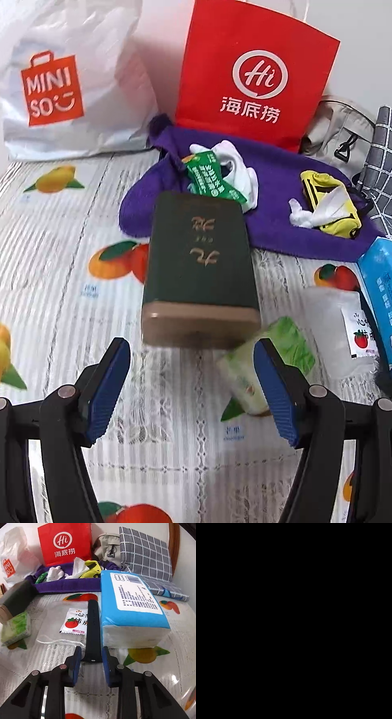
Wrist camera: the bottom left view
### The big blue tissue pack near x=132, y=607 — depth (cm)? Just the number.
10.3

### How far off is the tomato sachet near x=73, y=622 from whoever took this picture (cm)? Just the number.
15.4

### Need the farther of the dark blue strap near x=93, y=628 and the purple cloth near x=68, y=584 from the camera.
purple cloth

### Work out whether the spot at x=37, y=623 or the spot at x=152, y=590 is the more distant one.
spot at x=152, y=590

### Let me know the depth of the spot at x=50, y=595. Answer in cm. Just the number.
22.7

